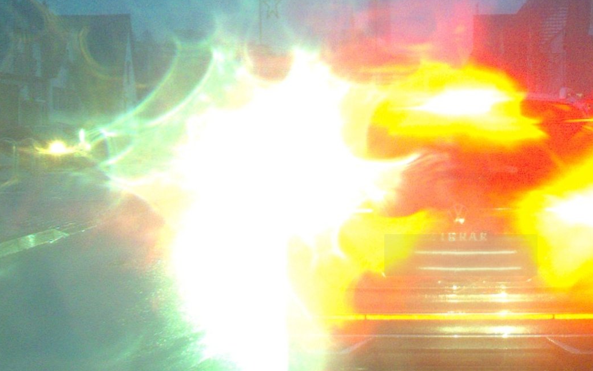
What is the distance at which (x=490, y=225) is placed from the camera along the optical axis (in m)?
9.03

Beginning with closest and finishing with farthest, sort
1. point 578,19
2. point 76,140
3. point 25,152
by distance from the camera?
1. point 578,19
2. point 25,152
3. point 76,140

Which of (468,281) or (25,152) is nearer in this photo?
(468,281)

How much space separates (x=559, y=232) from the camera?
898 cm

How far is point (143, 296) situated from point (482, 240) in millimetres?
8307

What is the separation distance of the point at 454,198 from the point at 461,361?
744 mm

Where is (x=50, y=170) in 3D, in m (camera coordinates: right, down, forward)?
(-6.48, -0.40, 52.11)

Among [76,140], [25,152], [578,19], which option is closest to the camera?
[578,19]

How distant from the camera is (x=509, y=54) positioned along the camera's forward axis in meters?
9.00

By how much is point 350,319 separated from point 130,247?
13.5 metres

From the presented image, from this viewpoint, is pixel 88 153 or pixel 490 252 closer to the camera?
pixel 490 252

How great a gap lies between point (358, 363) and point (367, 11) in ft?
5.29

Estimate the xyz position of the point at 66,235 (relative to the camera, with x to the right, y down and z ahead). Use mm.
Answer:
(-2774, 588, 23767)

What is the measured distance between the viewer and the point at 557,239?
8.95 m

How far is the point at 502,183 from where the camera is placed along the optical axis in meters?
9.05

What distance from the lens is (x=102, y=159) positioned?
62171 mm

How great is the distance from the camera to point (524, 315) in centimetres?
893

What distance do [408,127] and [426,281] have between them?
0.73 meters

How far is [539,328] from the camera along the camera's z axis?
890cm

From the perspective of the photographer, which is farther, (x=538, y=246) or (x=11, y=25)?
(x=11, y=25)

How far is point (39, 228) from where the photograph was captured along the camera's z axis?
23.7 metres

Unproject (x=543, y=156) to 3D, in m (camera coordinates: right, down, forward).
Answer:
(1.14, -0.13, 8.99)

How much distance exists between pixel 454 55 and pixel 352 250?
1.02 m
